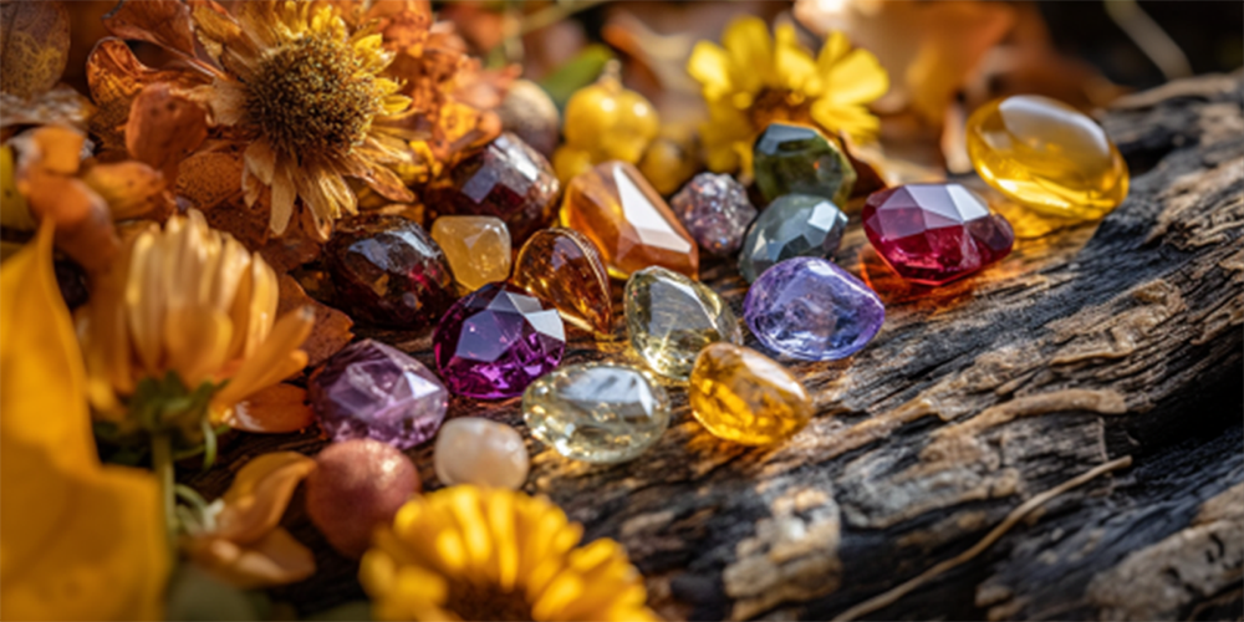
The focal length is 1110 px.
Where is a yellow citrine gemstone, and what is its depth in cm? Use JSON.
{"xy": [1048, 157], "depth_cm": 17.0}
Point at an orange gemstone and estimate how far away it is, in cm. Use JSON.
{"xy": [628, 222], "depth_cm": 16.2}
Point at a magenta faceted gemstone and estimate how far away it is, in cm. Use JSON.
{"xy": [934, 232], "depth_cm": 15.7}
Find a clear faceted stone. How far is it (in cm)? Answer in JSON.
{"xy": [597, 412], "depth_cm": 13.0}
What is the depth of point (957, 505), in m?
0.130
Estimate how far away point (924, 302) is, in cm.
16.2
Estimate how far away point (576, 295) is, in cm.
15.2
